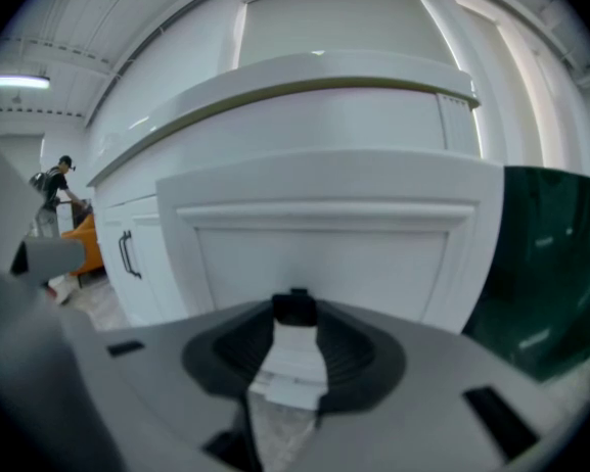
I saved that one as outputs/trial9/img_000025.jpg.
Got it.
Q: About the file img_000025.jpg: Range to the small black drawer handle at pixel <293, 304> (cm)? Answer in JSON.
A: {"answer_cm": 11.1}
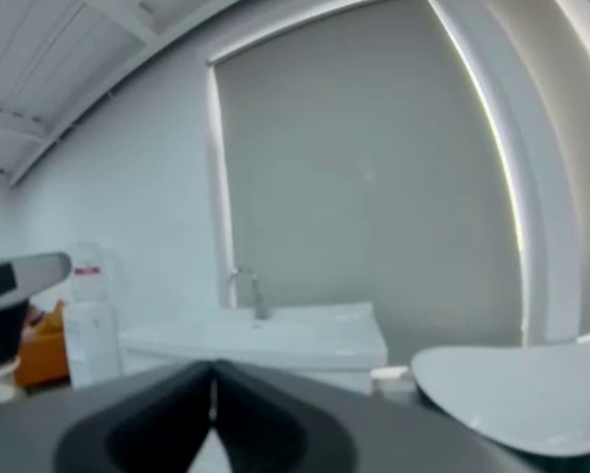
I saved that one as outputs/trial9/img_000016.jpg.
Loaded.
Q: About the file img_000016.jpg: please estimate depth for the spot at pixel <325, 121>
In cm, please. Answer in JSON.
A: {"answer_cm": 137.4}
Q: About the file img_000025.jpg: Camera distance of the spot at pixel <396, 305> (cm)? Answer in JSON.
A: {"answer_cm": 11.5}
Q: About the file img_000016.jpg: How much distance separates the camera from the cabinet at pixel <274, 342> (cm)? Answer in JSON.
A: {"answer_cm": 78.3}
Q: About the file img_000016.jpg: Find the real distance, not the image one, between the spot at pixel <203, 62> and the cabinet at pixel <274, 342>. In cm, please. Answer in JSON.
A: {"answer_cm": 182.5}
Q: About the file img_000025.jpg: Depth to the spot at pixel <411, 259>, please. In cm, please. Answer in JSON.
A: {"answer_cm": 10.4}
